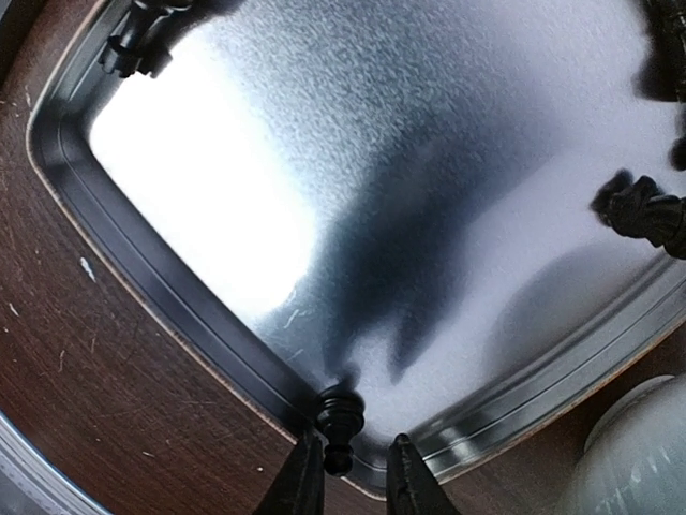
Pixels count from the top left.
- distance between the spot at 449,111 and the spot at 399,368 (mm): 73
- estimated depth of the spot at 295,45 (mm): 74
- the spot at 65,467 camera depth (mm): 158
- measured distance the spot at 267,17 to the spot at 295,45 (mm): 10
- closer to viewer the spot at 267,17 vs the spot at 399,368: spot at 267,17
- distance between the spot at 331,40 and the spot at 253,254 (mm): 57
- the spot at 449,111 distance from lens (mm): 78
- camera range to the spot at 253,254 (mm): 94
